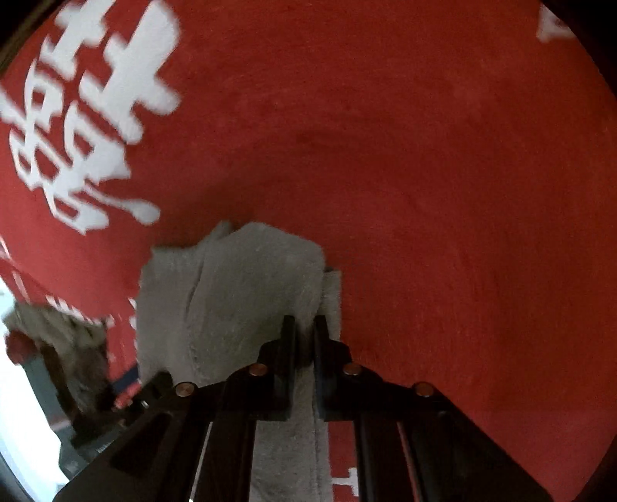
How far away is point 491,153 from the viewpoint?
9.6 centimetres

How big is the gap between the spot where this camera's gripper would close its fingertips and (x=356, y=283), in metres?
0.045

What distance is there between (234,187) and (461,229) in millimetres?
140

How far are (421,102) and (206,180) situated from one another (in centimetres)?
12.6

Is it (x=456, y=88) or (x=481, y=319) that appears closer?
(x=456, y=88)

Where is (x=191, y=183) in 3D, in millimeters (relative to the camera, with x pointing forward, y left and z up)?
(126, 67, 48)

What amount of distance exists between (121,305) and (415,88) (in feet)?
1.845

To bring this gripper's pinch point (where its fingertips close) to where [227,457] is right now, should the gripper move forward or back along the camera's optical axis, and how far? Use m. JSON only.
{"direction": "back", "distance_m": 0.086}

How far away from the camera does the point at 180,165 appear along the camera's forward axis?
0.112 m

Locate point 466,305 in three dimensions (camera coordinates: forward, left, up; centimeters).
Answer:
(11.6, -9.8, -2.6)

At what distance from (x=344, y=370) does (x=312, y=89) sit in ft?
0.381

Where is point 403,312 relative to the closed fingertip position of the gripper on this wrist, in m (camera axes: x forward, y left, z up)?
(0.005, -0.060, 0.006)

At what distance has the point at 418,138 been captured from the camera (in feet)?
0.347

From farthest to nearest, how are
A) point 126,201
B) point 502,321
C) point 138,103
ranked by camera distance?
point 126,201 > point 502,321 > point 138,103

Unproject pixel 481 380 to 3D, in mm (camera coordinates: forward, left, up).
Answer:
(102, -110, -72)

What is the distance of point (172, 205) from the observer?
14.2 centimetres

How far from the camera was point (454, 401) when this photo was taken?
110 mm

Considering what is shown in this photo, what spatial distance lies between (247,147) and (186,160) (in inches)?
1.40

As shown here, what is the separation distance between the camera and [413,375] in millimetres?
125

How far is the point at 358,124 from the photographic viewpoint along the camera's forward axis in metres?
0.102

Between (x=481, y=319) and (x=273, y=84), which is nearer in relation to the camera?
(x=273, y=84)

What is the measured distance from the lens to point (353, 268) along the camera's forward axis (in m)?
0.150

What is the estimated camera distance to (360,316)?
145 mm

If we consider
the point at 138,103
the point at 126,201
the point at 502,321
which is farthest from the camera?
the point at 126,201

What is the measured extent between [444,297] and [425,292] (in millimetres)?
12

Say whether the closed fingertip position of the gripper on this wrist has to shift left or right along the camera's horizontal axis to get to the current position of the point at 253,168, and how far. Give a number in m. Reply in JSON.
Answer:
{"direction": "left", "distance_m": 0.029}

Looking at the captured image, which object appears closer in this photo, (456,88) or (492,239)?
(456,88)
